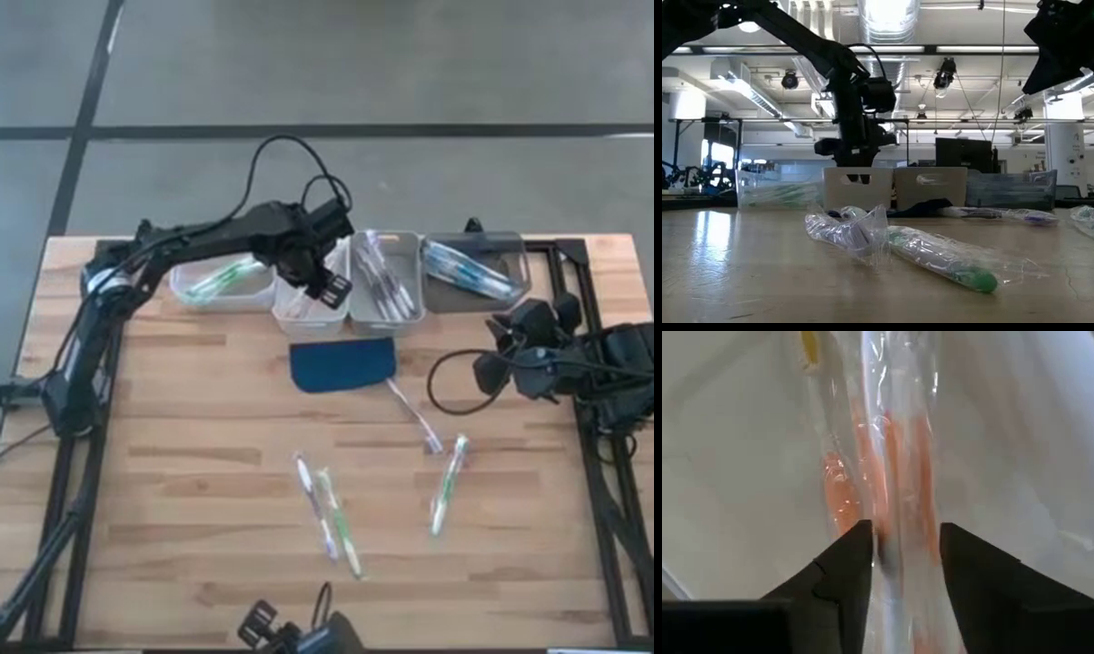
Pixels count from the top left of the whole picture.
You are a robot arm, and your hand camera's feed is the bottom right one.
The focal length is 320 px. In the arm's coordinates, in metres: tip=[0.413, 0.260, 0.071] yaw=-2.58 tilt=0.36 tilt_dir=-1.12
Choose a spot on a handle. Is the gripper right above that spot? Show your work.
Handle: at (904, 535)
Spot straight below the gripper: (904, 530)
Gap right in the picture ≈ 0.000 m
Gap up in the picture ≈ -0.002 m
Picture right, in the arm's axes = (cos(yaw), sin(yaw)) = (cos(-2.58), sin(-2.58)) = (-0.846, -0.533)
Picture up, in the arm's axes = (-sin(yaw), cos(yaw)) = (0.533, -0.846)
Move = gap right × picture right + gap up × picture up = 0.000 × (-0.846, -0.533) + (-0.002) × (0.533, -0.846) = (-0.001, 0.002) m
Goal = tip + move = (0.413, 0.260) + (-0.001, 0.002) = (0.412, 0.262) m
Length of the move = √((-0.001)² + 0.002²) = 0.002 m
Lined up (within 0.02 m)? 0.002 < 0.02, so yes
